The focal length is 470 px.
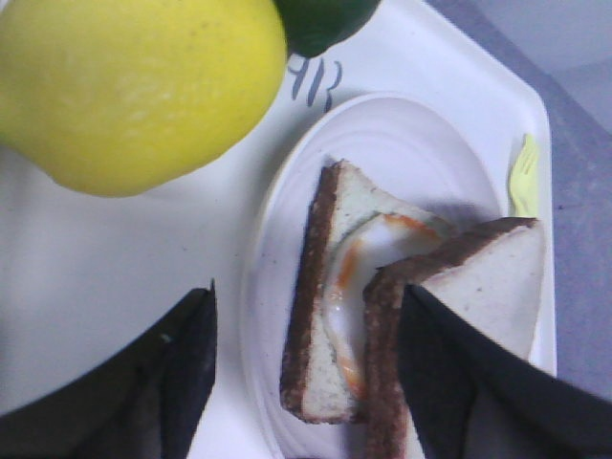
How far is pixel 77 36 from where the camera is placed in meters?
0.110

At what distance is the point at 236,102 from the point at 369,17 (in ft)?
0.290

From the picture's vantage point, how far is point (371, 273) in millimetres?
201

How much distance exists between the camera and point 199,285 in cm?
18.3

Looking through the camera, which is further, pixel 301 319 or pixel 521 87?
pixel 521 87

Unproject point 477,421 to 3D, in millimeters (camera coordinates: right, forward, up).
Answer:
(28, 78, -35)

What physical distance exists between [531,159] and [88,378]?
1.258ft

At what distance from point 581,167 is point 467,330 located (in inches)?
18.62

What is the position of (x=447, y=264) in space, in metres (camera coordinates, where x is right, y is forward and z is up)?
(0.057, 0.190, -0.023)

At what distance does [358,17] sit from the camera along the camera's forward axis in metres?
0.184

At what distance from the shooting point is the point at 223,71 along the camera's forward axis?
126 millimetres

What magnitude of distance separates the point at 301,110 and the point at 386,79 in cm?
7.3

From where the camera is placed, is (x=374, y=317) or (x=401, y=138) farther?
(x=401, y=138)

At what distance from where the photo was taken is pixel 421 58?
0.301 m

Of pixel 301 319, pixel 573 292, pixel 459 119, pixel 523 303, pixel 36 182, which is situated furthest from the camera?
pixel 573 292

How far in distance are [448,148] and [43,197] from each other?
0.732 ft

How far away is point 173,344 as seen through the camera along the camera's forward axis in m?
0.087

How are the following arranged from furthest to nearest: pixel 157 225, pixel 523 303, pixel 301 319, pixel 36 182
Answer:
pixel 523 303 > pixel 301 319 > pixel 157 225 > pixel 36 182

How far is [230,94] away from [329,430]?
0.566ft

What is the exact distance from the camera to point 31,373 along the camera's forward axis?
14.3 centimetres

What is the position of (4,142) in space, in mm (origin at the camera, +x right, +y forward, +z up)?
(-80, 126, 17)

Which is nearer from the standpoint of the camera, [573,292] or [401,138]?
[401,138]

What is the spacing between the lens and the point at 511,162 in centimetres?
36.8
